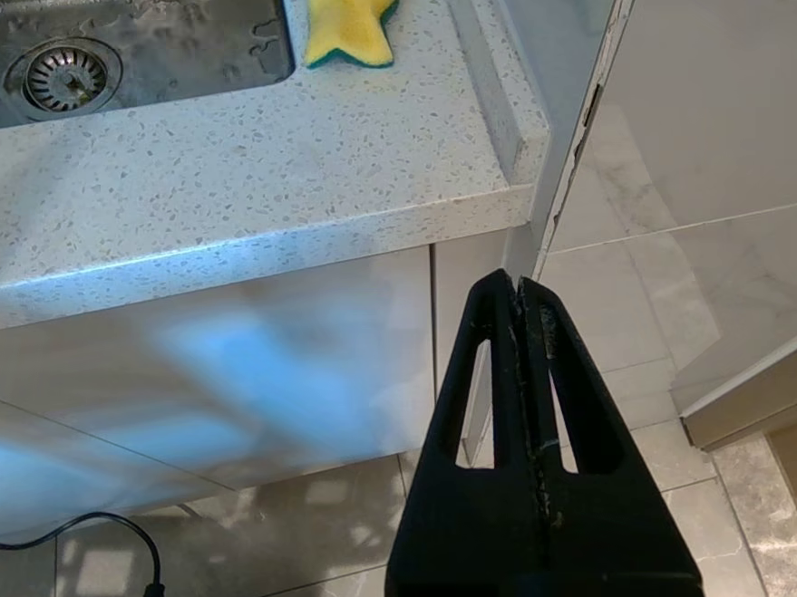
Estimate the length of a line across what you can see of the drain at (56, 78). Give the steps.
Real size ≈ 8.0 cm
Edges: (25, 78), (105, 78)
Size in pixels = 105 − 25 = 80 px
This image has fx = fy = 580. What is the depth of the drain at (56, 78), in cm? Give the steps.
Distance from the camera = focal length × real size / size in pixels = 580 × 8.0 / 80 = 58.0 cm
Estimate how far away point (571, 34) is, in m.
0.222
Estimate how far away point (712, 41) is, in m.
0.212
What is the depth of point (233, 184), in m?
0.294
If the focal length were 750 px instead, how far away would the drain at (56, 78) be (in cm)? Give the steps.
Distance from the camera = focal length × real size / size in pixels = 750 × 8.0 / 80 = 75.0 cm
